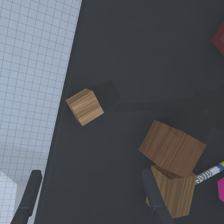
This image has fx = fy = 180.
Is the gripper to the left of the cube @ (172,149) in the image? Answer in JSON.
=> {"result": true}
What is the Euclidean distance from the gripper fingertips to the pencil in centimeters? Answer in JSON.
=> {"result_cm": 25.2}
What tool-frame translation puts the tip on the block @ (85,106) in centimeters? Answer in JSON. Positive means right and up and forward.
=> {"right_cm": -0.6, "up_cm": 1.3, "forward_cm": 7.0}
